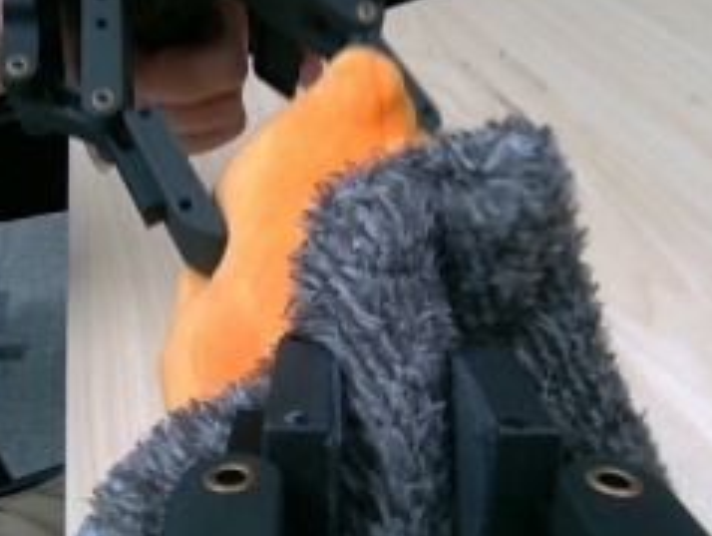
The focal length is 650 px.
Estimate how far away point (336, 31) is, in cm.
17.9
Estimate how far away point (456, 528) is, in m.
0.082
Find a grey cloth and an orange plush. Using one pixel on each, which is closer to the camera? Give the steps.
Grey cloth: at (438, 262), depth ≈ 8.4 cm
Orange plush: at (348, 124), depth ≈ 13.7 cm
Compare the depths: 8.4 < 13.7
Closer: grey cloth
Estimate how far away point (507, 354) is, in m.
0.084
